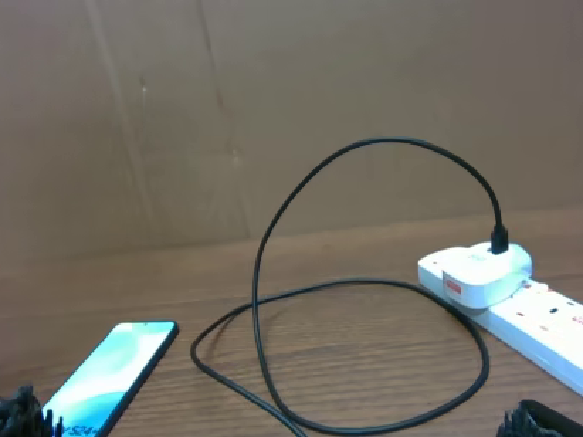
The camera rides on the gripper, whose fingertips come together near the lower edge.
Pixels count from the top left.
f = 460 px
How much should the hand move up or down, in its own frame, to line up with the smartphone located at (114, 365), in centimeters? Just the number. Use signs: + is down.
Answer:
20
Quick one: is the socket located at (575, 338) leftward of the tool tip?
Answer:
no
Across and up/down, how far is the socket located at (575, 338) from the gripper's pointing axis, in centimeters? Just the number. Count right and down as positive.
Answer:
[20, 12]
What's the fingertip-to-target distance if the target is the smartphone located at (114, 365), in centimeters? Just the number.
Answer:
37
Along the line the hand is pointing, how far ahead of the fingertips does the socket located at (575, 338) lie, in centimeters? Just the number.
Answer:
20
